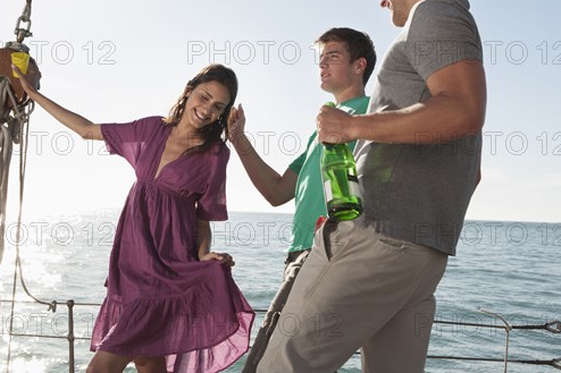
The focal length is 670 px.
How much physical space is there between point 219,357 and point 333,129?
1406mm

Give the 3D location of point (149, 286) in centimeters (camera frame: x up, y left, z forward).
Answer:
(-35, 47, 240)

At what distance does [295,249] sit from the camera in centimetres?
235

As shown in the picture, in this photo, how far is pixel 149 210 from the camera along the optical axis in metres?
2.48

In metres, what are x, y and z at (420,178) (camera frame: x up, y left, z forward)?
(0.02, -0.30, 1.44)

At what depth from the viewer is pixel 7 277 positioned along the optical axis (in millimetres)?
28916

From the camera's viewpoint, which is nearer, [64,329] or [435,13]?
[435,13]

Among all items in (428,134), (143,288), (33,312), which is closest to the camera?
(428,134)

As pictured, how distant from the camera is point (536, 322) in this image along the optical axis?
19.5 m

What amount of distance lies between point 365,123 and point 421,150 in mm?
156

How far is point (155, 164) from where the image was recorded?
2.53 metres

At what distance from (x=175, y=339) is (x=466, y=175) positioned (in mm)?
1336

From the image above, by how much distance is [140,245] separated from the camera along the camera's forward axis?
2.44 m

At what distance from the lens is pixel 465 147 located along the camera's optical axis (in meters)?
1.50

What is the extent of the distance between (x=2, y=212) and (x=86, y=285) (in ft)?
83.8

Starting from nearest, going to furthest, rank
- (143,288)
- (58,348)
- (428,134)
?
1. (428,134)
2. (143,288)
3. (58,348)

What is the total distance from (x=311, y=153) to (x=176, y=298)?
2.33 ft

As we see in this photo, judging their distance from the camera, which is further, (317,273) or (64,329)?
(64,329)

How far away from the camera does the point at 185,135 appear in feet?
8.45

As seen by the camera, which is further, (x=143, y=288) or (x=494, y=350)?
(x=494, y=350)

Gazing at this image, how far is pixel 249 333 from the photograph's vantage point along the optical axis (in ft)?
8.24

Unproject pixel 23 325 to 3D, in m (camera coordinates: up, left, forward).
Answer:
(-3.73, 6.87, 18.15)

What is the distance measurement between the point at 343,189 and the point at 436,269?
28cm
